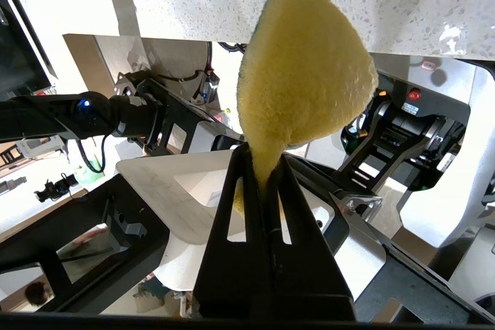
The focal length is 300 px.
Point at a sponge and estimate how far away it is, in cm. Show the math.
Position in the image: (301, 78)
Edge pixels: (238, 117), (352, 26)
Size in pixels = sqrt((352 - 238)^2 + (117 - 26)^2) = 146 px
True size: about 5.4 cm
Distance from the camera = focal length * true size / size in pixels = 300 * 5.4 / 146 = 11.1 cm
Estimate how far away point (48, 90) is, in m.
1.287
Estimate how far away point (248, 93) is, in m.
0.106
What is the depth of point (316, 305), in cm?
6.8
